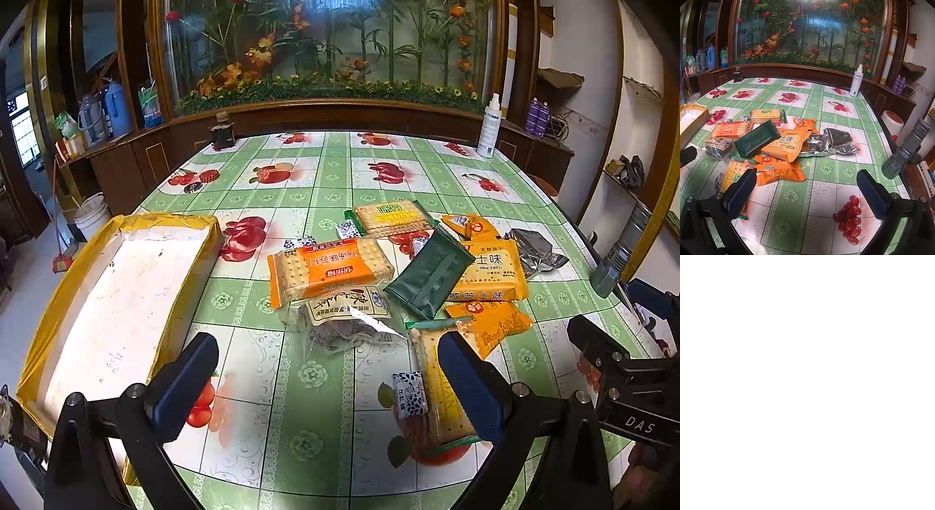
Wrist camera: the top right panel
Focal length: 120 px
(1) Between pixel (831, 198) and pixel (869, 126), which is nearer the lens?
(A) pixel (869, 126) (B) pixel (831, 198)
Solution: B
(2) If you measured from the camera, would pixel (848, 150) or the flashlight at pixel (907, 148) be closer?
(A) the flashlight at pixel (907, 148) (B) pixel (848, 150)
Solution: A
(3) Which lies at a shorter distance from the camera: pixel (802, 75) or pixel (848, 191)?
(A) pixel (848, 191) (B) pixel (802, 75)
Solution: A
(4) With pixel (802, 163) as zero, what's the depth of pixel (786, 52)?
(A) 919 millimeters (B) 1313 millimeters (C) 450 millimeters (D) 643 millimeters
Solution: A
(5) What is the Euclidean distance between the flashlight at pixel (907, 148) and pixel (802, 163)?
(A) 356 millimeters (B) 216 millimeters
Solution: B
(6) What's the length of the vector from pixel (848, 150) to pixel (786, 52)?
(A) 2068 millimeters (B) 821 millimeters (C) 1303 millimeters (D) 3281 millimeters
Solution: C
